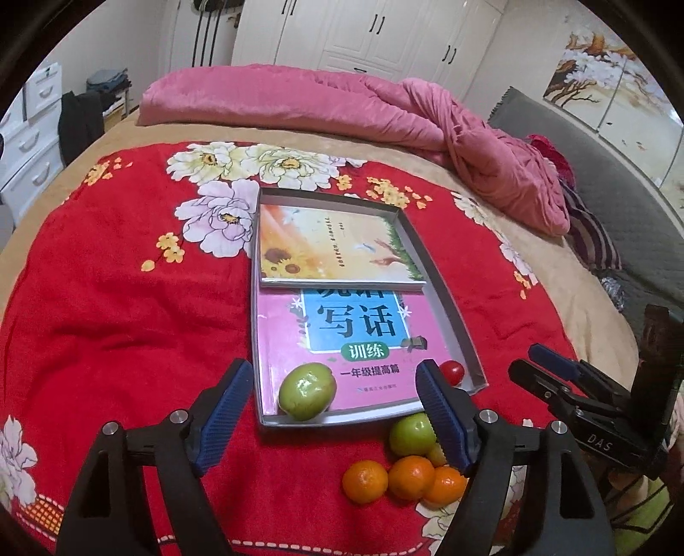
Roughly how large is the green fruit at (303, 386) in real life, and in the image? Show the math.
Real size ≈ 3.8 cm
Endpoints: (289, 372), (326, 409)
Apparent size = √((326 − 289)² + (409 − 372)²) = 52 px
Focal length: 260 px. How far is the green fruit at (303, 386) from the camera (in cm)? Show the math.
Depth = focal length × real size / apparent size = 260 × 3.8 / 52 = 19.0 cm
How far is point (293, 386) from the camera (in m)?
0.181
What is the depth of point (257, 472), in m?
0.161
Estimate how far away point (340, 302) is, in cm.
28.7
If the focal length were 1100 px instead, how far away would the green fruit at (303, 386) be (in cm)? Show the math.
Depth = focal length × real size / apparent size = 1100 × 3.8 / 52 = 80.4 cm
